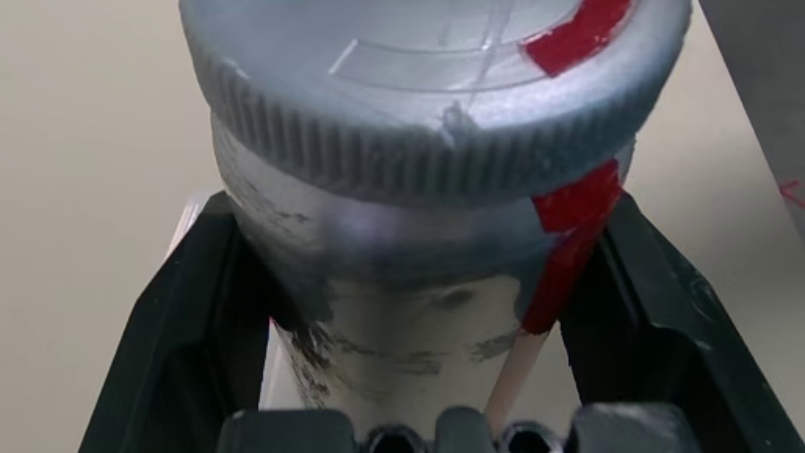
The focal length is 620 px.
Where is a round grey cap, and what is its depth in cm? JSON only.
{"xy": [425, 21], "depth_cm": 6.8}
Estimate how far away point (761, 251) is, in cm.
29.1
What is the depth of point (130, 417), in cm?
7.3
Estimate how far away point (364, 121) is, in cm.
6.2
